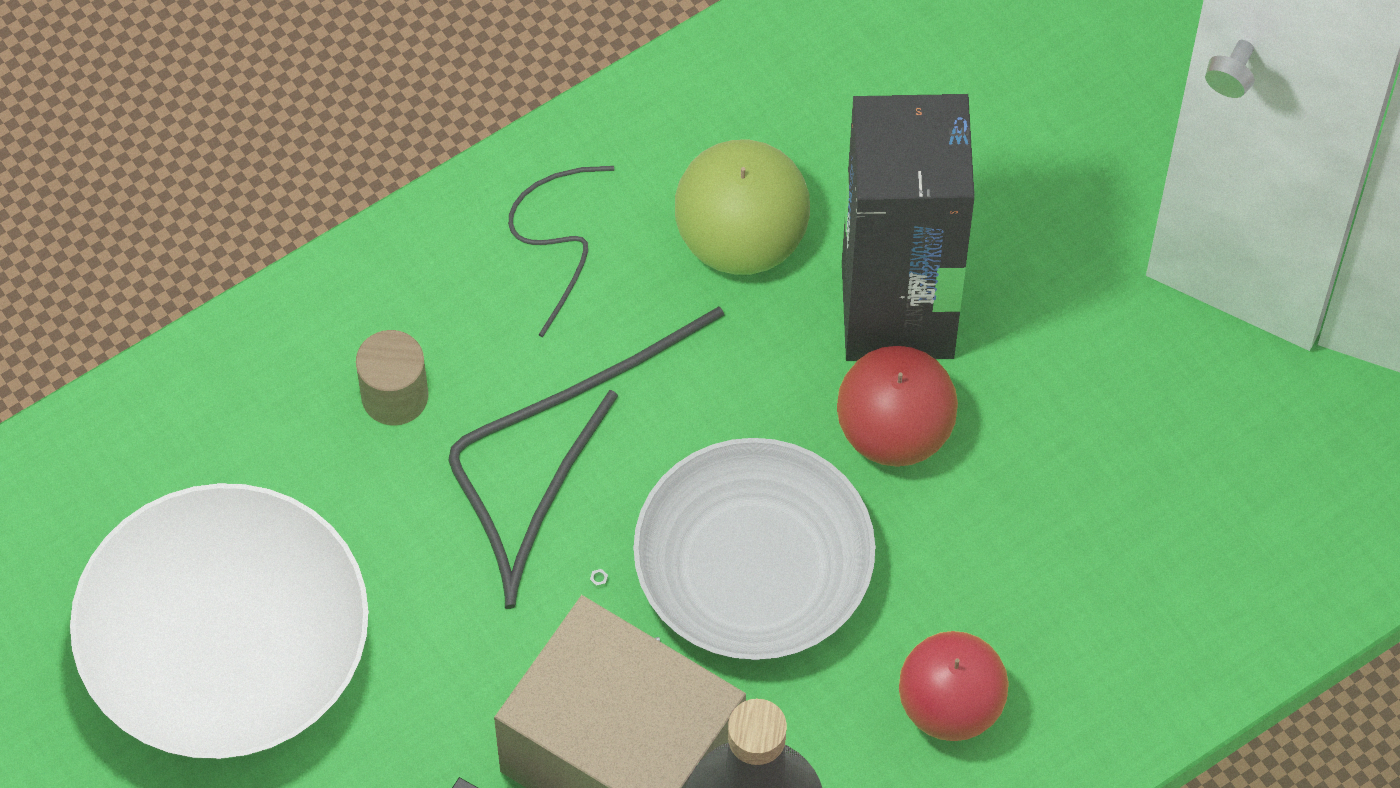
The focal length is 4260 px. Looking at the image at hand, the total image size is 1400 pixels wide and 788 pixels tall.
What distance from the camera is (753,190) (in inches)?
101.83

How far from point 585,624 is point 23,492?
1.233 feet

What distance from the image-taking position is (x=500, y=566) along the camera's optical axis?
2555 millimetres

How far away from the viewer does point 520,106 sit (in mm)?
3680

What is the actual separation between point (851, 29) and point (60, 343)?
108.2 cm

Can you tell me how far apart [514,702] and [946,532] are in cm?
30.6

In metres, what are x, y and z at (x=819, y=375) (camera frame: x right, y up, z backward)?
(0.073, 0.011, -2.617)

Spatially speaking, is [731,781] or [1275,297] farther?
[1275,297]

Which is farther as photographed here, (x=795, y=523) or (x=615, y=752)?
(x=795, y=523)

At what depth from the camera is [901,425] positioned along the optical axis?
2.537 meters

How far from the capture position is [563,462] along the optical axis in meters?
2.584

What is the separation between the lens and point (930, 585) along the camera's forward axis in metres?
2.556

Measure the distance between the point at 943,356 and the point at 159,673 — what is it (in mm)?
514

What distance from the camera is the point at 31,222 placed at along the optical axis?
3630mm

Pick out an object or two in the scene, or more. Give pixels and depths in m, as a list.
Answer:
- bowl [219, 621]: 2.541 m
- box [906, 222]: 2.459 m

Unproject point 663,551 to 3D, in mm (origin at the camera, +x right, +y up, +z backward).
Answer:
(-22, -94, -2552)

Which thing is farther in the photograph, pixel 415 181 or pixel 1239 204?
pixel 415 181

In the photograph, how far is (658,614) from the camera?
2514mm
